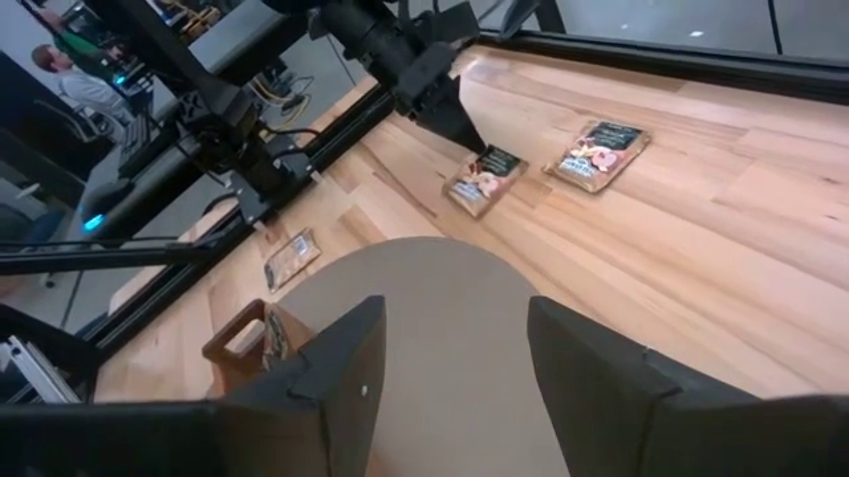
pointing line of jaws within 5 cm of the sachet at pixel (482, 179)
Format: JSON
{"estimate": false}
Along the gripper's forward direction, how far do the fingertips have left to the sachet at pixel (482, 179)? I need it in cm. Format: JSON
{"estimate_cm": 33.8}
